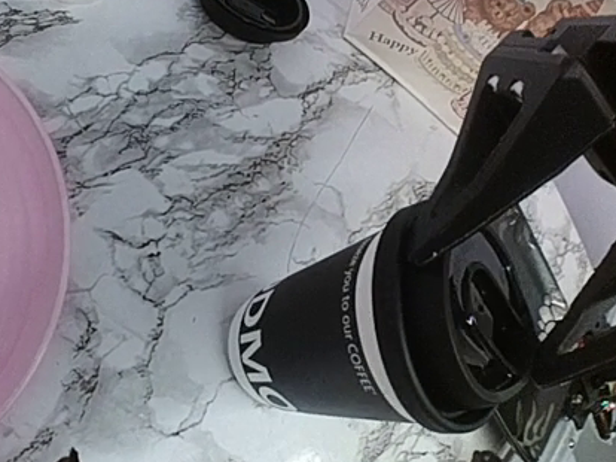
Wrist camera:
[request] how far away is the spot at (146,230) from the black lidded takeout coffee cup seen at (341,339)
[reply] 121 mm
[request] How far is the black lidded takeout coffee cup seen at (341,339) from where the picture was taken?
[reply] 170 mm
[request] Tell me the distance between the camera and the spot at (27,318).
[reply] 174 mm
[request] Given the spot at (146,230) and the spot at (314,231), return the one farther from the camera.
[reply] the spot at (314,231)
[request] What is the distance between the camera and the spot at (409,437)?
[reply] 297 mm
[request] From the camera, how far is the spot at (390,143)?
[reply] 400 mm
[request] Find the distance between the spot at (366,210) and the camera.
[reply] 349 mm
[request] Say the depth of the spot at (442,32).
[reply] 398 mm
